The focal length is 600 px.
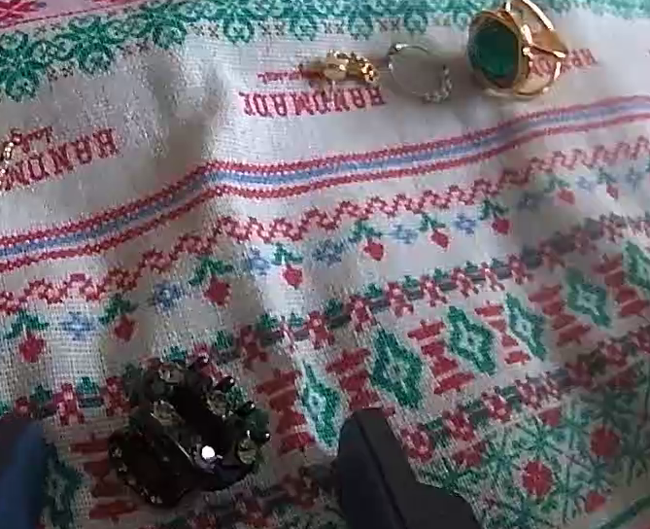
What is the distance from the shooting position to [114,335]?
0.13m

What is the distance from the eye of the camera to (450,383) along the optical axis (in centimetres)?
14.0

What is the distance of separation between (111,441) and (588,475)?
96 millimetres

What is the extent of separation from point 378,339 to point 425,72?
0.08m

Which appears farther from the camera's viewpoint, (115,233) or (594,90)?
(594,90)

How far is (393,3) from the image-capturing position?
18.1 cm

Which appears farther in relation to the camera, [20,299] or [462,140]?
[462,140]

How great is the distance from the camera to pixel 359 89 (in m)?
0.17

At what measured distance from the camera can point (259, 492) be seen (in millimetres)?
119

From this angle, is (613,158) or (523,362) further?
(613,158)

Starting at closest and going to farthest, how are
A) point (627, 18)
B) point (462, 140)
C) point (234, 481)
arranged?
point (234, 481) < point (462, 140) < point (627, 18)

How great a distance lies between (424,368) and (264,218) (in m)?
0.04

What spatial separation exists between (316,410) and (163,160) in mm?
60

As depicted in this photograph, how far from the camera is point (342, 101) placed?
166 mm

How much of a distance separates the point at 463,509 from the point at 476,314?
6.3 centimetres

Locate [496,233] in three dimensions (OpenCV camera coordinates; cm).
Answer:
(4.0, -0.7, 16.2)

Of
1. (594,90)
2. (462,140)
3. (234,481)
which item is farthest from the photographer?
(594,90)

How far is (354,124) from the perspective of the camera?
16.4 centimetres

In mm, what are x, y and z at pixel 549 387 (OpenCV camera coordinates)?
(49, 26, 147)

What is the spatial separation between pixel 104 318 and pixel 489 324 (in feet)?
0.26

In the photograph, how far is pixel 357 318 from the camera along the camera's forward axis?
5.54 inches

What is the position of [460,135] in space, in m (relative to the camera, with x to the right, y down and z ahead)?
(0.034, -0.032, 0.173)

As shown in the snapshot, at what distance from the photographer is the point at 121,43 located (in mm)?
151
